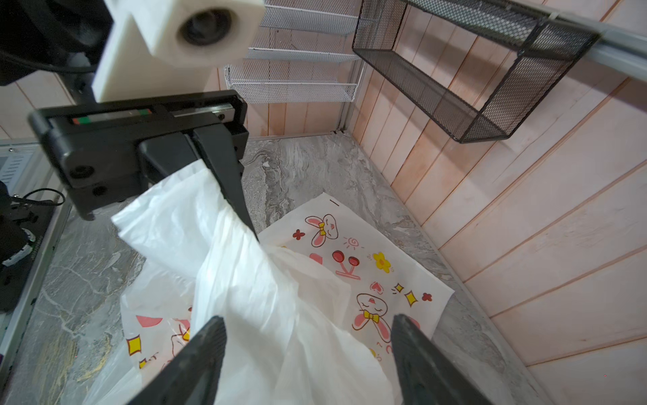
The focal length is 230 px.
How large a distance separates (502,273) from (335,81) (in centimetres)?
54.9

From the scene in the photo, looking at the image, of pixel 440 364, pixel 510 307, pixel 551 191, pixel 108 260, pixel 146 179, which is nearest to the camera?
pixel 440 364

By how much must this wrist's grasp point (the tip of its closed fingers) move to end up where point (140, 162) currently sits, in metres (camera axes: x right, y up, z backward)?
(-0.081, 0.067, -0.012)

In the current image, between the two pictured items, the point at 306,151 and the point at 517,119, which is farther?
the point at 306,151

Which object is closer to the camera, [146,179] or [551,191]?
[146,179]

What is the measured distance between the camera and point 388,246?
481 millimetres

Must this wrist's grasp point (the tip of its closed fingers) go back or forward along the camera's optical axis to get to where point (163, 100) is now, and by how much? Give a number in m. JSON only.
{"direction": "forward", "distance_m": 0.025}

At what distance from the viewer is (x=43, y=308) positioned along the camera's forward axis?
1.092 ft

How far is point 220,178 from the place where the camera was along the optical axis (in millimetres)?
115

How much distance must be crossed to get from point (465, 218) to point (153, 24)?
55.8cm

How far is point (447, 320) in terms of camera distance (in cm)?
40.4

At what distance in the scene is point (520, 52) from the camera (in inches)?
9.28

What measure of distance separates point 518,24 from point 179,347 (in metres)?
0.513

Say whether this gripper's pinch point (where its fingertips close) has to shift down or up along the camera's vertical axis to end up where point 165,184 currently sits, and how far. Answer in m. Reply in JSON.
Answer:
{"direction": "up", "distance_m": 0.057}

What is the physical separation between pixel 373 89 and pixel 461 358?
2.008ft

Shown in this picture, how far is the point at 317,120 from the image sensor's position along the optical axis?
0.741 m

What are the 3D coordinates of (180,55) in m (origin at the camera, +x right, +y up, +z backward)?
(-0.043, 0.044, -0.074)

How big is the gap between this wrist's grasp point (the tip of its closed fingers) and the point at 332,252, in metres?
0.358

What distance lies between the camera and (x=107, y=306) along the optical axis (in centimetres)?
34.7

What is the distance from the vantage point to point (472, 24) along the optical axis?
279mm

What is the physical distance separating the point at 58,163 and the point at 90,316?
1.223ft

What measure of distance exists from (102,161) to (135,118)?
0.023 metres

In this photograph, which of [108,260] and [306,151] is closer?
[108,260]

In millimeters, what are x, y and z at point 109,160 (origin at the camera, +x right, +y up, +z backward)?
(-89, 16, -100)

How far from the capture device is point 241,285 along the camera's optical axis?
102mm

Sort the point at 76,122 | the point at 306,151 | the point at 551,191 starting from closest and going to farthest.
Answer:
the point at 76,122 → the point at 551,191 → the point at 306,151

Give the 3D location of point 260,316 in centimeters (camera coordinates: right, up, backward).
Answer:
(-2.2, -4.9, -10.2)
